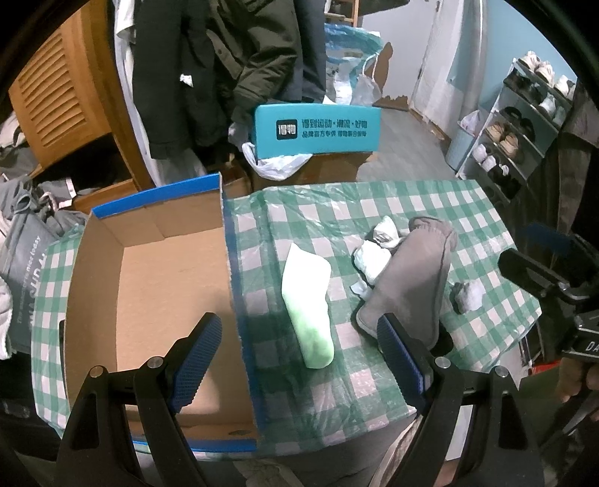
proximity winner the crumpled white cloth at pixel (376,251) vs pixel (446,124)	the crumpled white cloth at pixel (376,251)
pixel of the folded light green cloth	(309,304)
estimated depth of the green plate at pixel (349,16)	can't see any green plate
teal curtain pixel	not found
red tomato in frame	no
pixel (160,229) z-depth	0.323 m
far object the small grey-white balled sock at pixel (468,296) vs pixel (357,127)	pixel (357,127)
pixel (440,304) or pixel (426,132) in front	pixel (440,304)
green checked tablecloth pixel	(431,210)
